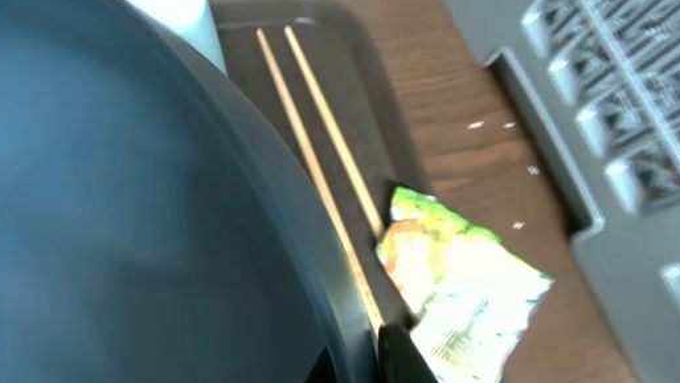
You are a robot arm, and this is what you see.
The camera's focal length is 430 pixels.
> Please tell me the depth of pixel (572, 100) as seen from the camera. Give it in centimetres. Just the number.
27.7
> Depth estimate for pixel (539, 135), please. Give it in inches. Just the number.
12.4
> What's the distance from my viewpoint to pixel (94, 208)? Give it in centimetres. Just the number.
13.9
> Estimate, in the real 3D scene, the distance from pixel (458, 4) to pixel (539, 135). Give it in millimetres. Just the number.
128
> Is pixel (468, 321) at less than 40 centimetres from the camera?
Yes
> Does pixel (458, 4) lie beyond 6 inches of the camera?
Yes
